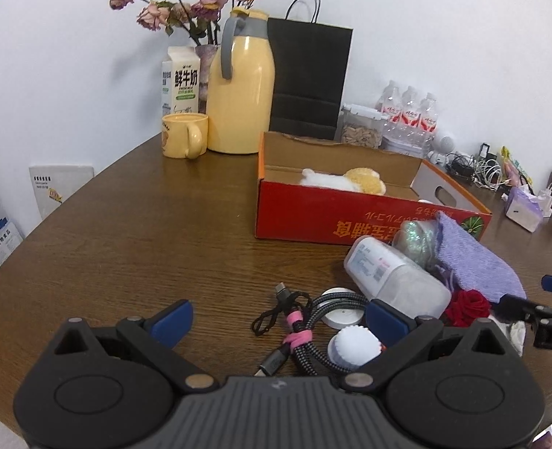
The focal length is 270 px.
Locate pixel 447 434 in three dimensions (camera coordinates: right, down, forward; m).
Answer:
(0.034, 0.041, 0.033)

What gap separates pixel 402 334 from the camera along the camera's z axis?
0.316ft

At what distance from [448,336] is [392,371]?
0.034 metres

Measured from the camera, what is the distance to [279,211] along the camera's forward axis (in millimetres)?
282

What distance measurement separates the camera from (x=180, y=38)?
620 millimetres

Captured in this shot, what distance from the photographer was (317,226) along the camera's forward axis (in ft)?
0.965

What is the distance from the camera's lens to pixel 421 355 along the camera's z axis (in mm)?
70

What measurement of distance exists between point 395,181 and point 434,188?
0.086m

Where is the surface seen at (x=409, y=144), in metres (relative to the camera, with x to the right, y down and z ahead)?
(0.359, -0.218, 0.652)

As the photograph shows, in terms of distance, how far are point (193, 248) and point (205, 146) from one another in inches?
12.60

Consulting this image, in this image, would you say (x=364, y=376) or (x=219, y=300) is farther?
(x=219, y=300)

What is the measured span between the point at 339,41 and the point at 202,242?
56.1cm

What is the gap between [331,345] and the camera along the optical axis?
183 millimetres

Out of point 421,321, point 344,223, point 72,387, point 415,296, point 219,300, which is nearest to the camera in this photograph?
point 72,387

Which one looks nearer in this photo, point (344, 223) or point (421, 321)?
point (421, 321)

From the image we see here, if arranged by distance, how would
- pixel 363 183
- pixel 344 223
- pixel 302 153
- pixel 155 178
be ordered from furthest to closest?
pixel 302 153 > pixel 155 178 > pixel 363 183 > pixel 344 223

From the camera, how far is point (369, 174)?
372mm

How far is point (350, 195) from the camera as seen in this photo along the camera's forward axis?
0.892 feet

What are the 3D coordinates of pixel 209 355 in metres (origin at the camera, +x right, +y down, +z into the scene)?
(-0.048, 0.094, 0.177)

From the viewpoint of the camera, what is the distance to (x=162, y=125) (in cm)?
48.0

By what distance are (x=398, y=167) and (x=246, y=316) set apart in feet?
1.410

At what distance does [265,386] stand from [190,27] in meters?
0.714

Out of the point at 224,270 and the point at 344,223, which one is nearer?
the point at 224,270
